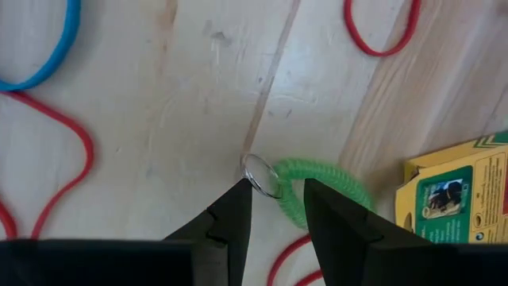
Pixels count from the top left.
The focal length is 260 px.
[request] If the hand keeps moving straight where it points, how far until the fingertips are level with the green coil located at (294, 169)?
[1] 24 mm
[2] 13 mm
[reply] 2
